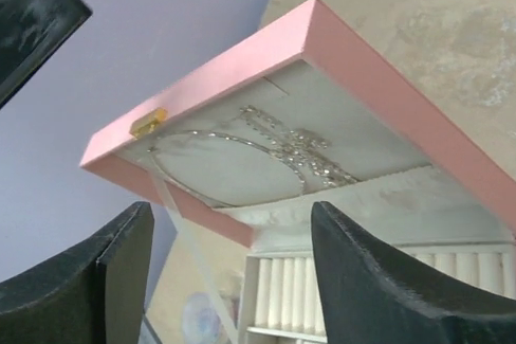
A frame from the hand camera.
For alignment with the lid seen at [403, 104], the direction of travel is right.
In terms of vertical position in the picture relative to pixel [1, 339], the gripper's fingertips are further up.
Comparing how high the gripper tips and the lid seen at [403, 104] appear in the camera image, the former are lower.
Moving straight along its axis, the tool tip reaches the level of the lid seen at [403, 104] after 6cm.
